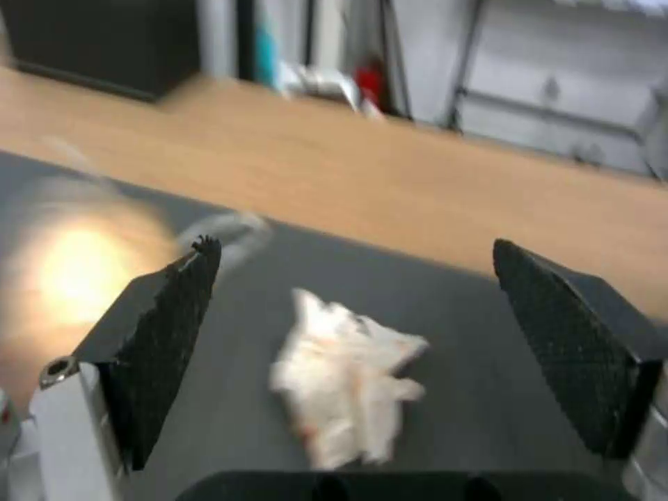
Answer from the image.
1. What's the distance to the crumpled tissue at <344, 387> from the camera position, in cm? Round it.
15 centimeters
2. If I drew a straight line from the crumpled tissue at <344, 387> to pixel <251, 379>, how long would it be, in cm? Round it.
6 centimeters
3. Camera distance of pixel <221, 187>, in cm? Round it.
29 centimeters
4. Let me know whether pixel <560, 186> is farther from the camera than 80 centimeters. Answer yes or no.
no
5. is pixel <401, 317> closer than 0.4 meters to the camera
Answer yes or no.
yes
